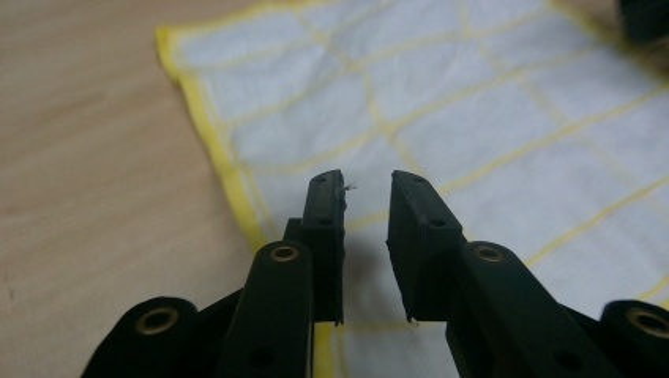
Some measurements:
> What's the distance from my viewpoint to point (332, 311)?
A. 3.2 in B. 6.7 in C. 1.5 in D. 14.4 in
A
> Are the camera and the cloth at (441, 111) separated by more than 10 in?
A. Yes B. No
B
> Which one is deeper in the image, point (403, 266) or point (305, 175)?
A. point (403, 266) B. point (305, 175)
B
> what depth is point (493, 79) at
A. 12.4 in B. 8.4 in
B
